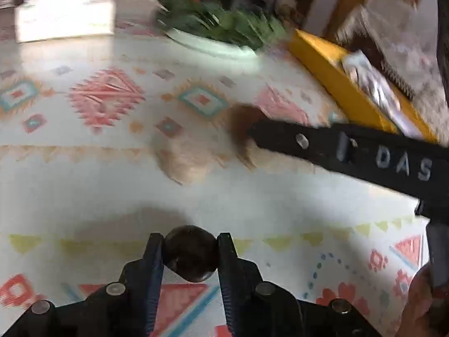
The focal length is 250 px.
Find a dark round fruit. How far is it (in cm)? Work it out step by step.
Position in the image: (190, 254)
Edges: (177, 273), (206, 230)
Apparent size = √((206 − 177)² + (273 − 230)²) = 52 px
Real size ≈ 2.4 cm
Distance from the camera = focal length × real size ÷ apparent size = 250 × 2.4 ÷ 52 = 11.5 cm
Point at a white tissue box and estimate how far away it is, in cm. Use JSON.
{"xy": [53, 18], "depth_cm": 24.6}
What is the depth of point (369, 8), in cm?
111.7
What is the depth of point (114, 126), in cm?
18.4
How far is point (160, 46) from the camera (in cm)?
29.9
